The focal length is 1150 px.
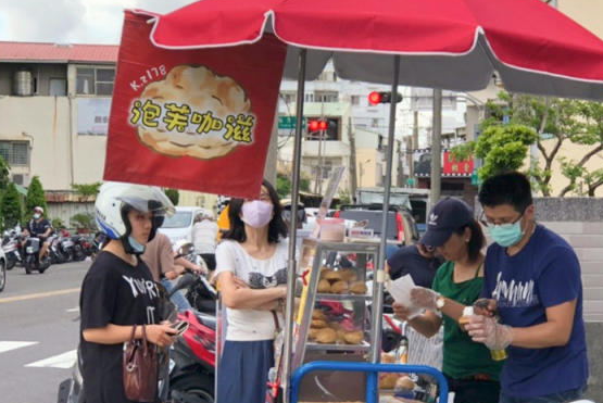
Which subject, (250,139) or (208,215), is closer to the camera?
(250,139)

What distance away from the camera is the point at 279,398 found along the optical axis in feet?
16.0

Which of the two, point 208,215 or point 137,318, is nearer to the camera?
point 137,318

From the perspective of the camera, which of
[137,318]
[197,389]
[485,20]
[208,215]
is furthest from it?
[208,215]

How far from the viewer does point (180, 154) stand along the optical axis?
17.0ft

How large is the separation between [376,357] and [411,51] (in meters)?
1.48

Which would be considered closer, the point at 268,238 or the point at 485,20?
the point at 485,20

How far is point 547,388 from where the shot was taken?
4679 mm

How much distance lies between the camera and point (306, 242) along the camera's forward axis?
5198 millimetres

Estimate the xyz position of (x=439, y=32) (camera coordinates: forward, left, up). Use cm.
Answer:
(422, -51, 63)

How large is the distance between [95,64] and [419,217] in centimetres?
2861

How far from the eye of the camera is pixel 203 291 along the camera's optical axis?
9.36 m

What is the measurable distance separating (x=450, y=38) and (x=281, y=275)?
2143 millimetres

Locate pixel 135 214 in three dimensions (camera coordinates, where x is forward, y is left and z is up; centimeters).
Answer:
(509, 73, -6)

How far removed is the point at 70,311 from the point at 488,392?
1486 centimetres

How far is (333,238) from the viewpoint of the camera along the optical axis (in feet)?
16.5

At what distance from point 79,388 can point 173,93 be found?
2.13 metres

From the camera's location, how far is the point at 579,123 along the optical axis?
2573cm

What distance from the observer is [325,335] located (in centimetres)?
506

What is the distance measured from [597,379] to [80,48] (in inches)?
2353

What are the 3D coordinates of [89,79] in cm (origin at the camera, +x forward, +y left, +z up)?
(6277, 1144, 658)

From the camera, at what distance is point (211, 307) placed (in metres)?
9.56

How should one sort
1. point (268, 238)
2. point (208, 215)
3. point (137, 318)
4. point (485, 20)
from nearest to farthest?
point (485, 20) < point (137, 318) < point (268, 238) < point (208, 215)
